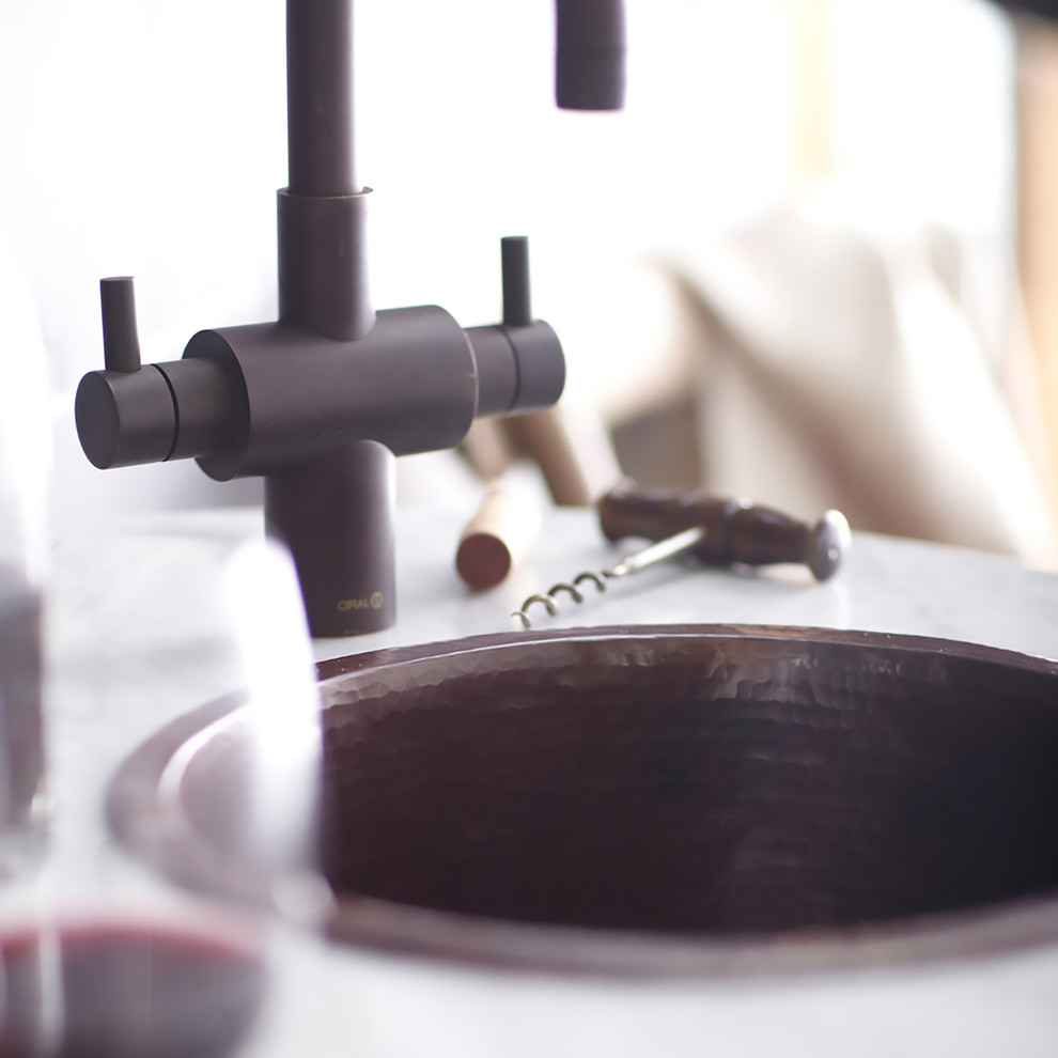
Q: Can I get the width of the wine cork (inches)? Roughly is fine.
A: 1 inch
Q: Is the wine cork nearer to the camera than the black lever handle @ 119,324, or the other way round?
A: the black lever handle
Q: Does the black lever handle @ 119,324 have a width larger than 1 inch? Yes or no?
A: no
